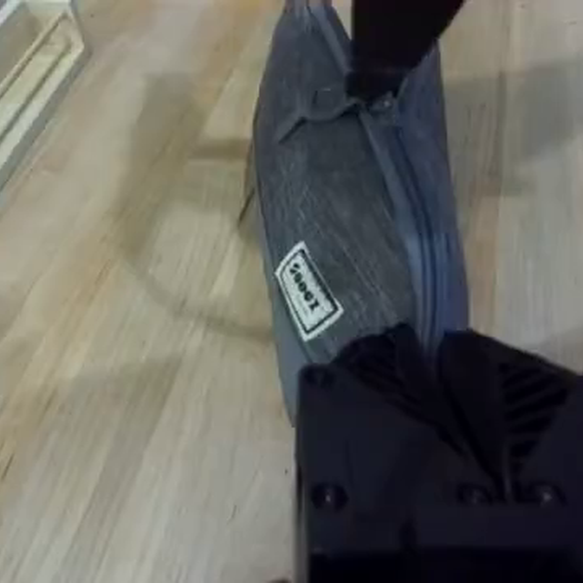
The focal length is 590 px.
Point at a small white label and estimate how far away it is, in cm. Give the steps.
Position in the image: (306, 292)
Opposite edges: (285, 303), (323, 280)
Size in pixels = √((323 - 285)² + (303 - 280)²) = 44 px
True size ≈ 1.9 cm
Depth = focal length × true size / size in pixels = 590 × 1.9 / 44 = 25.5 cm
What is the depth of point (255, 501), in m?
0.23
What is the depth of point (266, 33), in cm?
43.1
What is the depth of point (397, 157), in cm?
21.6
